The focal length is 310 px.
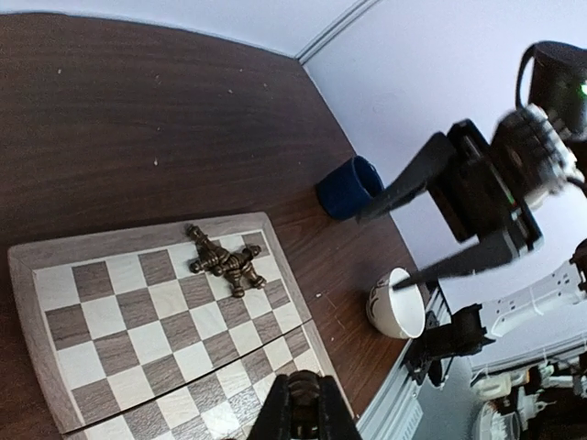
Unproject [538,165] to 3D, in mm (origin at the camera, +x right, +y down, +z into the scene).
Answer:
(98, -26, 100)

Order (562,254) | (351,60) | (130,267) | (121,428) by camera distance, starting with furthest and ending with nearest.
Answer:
(351,60) → (562,254) → (130,267) → (121,428)

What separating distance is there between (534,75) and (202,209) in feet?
1.14

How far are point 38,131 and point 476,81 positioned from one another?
0.78m

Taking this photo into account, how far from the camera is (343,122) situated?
2.571 feet

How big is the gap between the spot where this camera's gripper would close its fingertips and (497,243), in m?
0.14

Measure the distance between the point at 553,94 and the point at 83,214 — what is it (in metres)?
0.39

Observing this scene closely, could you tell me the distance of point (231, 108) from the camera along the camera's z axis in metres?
0.46

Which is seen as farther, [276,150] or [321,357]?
[276,150]

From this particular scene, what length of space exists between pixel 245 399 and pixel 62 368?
16.2cm

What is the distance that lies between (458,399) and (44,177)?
850 millimetres

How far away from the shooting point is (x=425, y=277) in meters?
0.18

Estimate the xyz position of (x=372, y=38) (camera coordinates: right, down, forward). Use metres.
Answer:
(0.183, -0.494, 0.680)

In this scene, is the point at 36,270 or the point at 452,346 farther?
the point at 452,346

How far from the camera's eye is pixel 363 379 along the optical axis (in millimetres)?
411

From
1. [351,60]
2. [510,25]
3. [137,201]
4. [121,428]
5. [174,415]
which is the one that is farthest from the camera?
[351,60]

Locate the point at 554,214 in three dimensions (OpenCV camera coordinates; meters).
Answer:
(0.584, -0.034, 0.551)

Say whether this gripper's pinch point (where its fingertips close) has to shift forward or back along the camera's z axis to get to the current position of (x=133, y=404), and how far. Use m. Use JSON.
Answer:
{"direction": "forward", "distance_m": 0.092}

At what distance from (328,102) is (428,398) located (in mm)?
757

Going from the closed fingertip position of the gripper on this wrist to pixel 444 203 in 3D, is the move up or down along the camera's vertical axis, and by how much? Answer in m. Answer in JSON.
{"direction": "up", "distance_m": 0.073}

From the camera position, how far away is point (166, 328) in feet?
0.77

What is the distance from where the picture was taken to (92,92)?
28.6 cm

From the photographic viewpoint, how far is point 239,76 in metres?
0.52

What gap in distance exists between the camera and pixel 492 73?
54.3cm

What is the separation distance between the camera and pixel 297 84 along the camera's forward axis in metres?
0.67

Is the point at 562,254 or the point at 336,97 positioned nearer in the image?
the point at 562,254

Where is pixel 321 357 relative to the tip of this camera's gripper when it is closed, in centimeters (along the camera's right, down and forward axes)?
(2.2, 9.7, 24.9)
